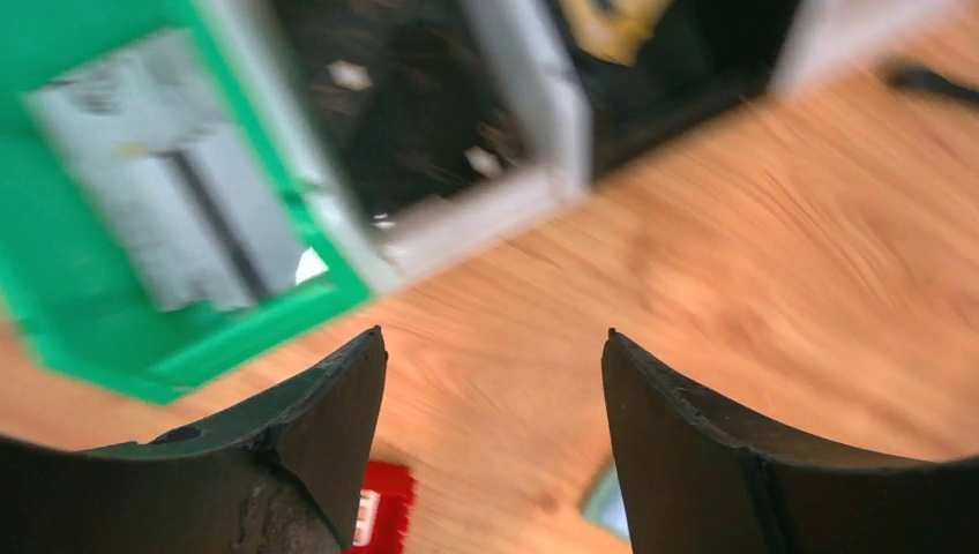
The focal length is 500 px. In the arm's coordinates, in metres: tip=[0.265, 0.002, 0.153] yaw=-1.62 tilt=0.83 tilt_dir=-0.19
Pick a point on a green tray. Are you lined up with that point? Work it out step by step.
Green tray: at (69, 323)
Spot straight below the gripper: (456, 294)
Error right in the picture ≈ -0.163 m
Error up in the picture ≈ -0.006 m
Picture right, in the arm's axes = (cos(yaw), sin(yaw)) = (cos(-1.62), sin(-1.62)) = (-0.049, -0.999)
Picture up, in the arm's axes = (-sin(yaw), cos(yaw)) = (0.999, -0.049)
Move = error right · picture right + error up · picture up = -0.163 · (-0.049, -0.999) + (-0.006) · (0.999, -0.049) = (0.002, 0.163) m
Goal = tip + move = (0.265, 0.002) + (0.002, 0.163) = (0.267, 0.165) m
Length of the move = √(0.002² + 0.163²) = 0.163 m
Lined up (within 0.02 m)? 0.163 ≥ 0.02, so no
